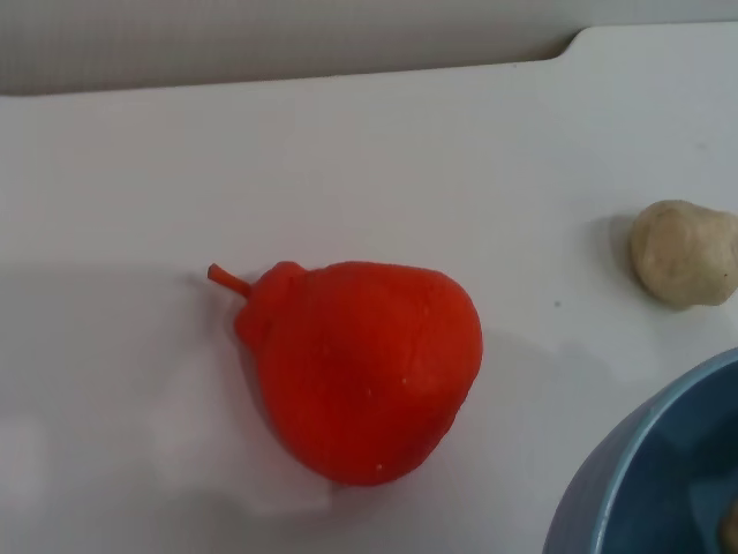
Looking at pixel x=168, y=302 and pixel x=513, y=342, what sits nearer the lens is pixel x=168, y=302.
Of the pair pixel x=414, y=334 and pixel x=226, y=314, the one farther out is pixel x=226, y=314.
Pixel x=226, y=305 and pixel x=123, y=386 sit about 49 mm from each other.
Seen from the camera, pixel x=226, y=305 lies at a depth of 273 mm.
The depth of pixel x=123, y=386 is 245 mm.
